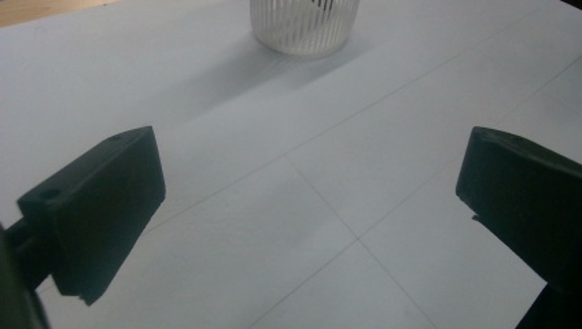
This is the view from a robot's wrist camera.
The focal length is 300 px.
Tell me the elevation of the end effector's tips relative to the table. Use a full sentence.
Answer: The fingertips are 126 mm off the table.
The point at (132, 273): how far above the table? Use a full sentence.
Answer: The point at (132, 273) is 0 mm above the table.
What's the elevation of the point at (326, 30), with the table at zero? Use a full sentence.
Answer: Relative to the table, the height of the point at (326, 30) is 34 mm.
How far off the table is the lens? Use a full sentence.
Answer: The lens's height over the table is 213 mm.
